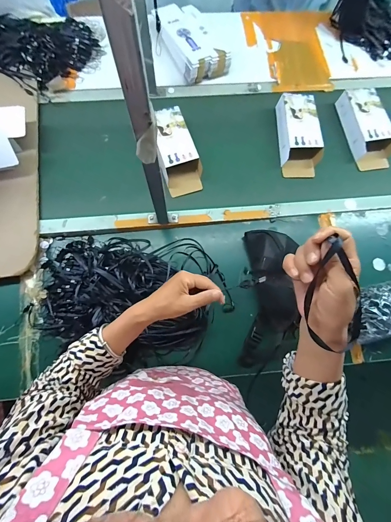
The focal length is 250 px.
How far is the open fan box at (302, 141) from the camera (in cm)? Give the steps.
Endpoints: (296, 93), (304, 178)
Physical span ≈ 25.4 cm
Span in the image = √((304 - 296)² + (178 - 93)²) = 85 px
Depth = focal length × physical span / span in the image = 250 × 25.4 / 85 = 74.7 cm
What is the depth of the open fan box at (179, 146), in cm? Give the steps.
Endpoints: (164, 108), (188, 194)
Physical span ≈ 25.5 cm
Span in the image = √((188 - 164)² + (194 - 108)²) = 89 px
Depth = focal length × physical span / span in the image = 250 × 25.5 / 89 = 71.6 cm
